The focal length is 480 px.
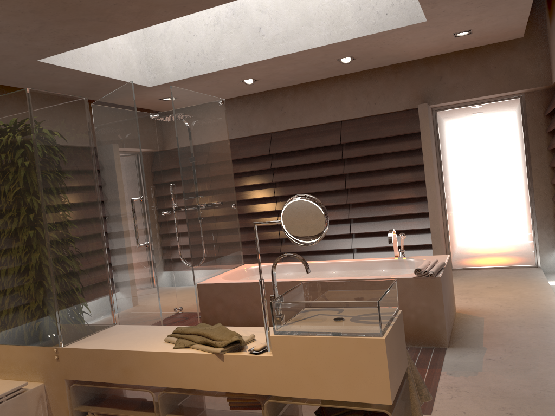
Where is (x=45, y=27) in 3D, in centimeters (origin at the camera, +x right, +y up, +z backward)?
(-158, 123, -328)

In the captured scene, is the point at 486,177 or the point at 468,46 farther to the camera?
the point at 486,177

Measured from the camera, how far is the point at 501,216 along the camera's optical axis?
565 cm

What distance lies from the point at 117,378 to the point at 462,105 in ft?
16.4

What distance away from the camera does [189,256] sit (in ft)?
17.1

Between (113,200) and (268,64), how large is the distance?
6.69ft

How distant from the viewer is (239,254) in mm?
4892

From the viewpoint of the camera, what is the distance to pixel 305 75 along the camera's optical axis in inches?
219

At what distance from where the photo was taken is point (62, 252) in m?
2.27

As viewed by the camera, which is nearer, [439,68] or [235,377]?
[235,377]

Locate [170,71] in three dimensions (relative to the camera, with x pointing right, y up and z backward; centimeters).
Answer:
(-114, 146, -514)

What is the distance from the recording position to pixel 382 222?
591 centimetres

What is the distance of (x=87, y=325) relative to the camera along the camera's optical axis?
2.36 meters

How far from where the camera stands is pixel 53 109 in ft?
7.51

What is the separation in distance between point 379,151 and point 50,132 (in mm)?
4239

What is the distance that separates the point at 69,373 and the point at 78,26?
2.34m

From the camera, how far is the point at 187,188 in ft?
13.6

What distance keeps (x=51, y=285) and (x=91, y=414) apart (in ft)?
2.09

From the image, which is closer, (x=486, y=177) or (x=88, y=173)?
(x=88, y=173)

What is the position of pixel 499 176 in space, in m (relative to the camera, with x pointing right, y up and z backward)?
(2.60, 0.36, -5.63)

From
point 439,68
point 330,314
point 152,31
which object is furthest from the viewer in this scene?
point 439,68

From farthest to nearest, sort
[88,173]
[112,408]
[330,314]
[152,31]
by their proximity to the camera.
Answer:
[152,31]
[88,173]
[112,408]
[330,314]

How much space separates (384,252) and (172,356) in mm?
4329
